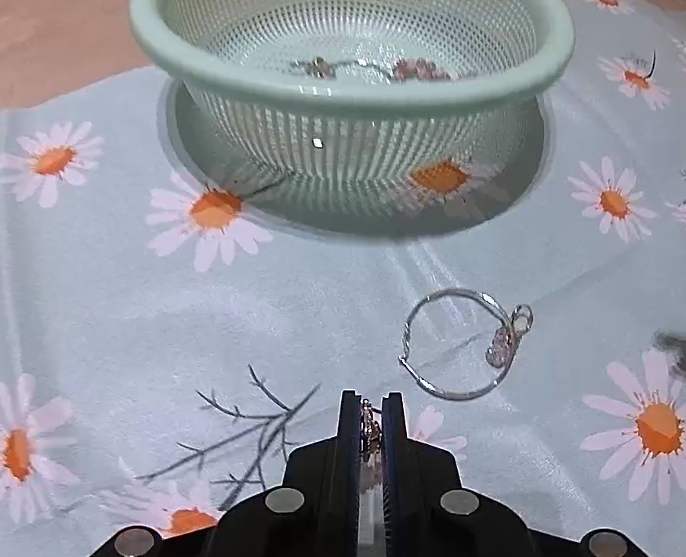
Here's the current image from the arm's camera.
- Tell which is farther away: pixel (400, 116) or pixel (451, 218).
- pixel (451, 218)
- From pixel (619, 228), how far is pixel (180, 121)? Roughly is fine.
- 23 cm
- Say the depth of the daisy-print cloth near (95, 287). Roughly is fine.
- 18 cm
